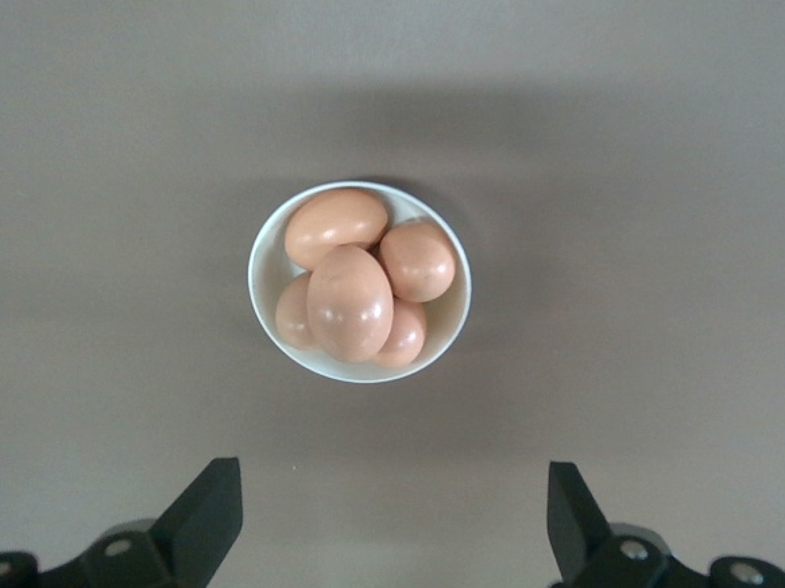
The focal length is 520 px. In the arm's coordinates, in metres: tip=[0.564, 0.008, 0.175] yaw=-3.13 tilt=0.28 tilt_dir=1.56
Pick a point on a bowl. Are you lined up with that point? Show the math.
Bowl: pixel (459, 313)
Where the gripper would land: (413, 302)
Gap right in the picture ≈ 0.026 m
Gap up in the picture ≈ -0.010 m
Picture right, in the arm's axes = (cos(yaw), sin(yaw)) = (cos(-3.13), sin(-3.13)) = (-1.000, -0.012)
Picture up, in the arm's axes = (-sin(yaw), cos(yaw)) = (0.012, -1.000)
Move = gap right × picture right + gap up × picture up = 0.026 × (-1.000, -0.012) + (-0.010) × (0.012, -1.000) = (-0.026, 0.010) m
Goal = tip + move = (0.564, 0.008) + (-0.026, 0.010) = (0.538, 0.018) m
Length of the move = √((-0.026)² + 0.010²) = 0.028 m
Lined up (within 0.02 m)? 0.028 ≥ 0.02, so no
